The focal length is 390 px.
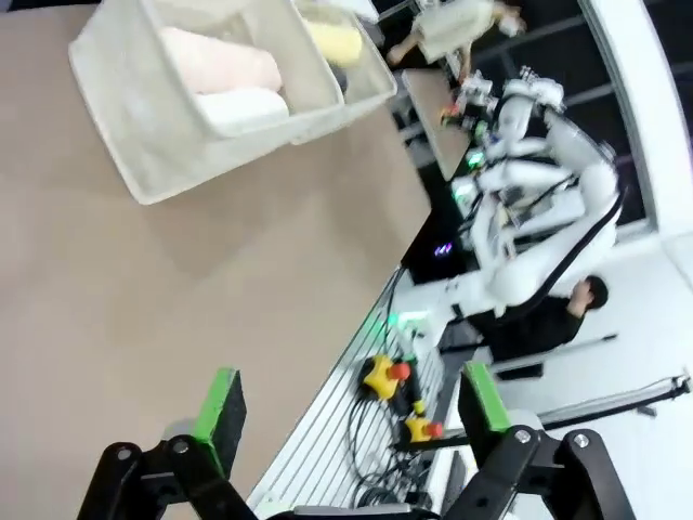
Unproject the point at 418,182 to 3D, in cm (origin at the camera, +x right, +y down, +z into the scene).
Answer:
(21.4, -24.6, 113.0)

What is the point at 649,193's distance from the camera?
3317 millimetres

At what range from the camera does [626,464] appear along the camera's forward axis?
5.345ft

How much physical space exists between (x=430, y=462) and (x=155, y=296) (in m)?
0.928

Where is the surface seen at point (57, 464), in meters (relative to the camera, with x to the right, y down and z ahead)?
(-0.224, 0.154, 0.218)

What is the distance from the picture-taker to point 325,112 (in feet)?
1.473

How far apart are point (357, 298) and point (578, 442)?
585 millimetres

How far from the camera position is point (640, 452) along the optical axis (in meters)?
1.634

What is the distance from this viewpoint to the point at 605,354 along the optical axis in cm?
252.2

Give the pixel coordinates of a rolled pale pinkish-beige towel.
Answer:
(222,64)

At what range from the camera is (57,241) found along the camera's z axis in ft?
0.901

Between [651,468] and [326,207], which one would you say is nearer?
[326,207]

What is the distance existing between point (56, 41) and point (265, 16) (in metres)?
0.299

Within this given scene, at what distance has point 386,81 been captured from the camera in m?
0.757

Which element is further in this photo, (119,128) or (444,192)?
(444,192)

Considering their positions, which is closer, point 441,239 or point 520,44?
point 441,239

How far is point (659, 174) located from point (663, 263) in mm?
944

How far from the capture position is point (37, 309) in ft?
0.804
